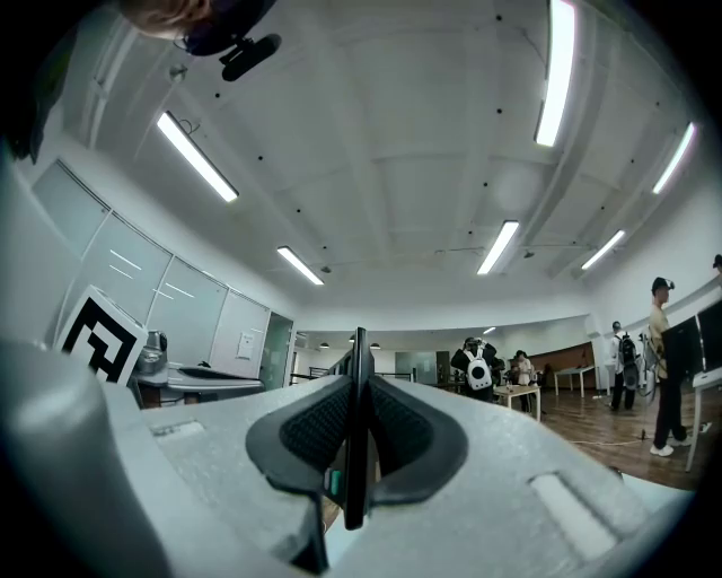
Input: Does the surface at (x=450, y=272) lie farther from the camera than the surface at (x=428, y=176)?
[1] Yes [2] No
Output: 1
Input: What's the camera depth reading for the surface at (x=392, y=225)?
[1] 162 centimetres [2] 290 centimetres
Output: 2
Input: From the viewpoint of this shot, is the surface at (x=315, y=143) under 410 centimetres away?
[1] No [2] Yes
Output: 2
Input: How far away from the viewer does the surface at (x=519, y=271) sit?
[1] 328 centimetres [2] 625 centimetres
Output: 1
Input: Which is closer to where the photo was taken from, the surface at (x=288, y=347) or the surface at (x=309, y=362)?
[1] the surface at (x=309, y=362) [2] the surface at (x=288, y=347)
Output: 2
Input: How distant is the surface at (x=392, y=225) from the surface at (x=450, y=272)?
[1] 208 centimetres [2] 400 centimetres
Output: 1
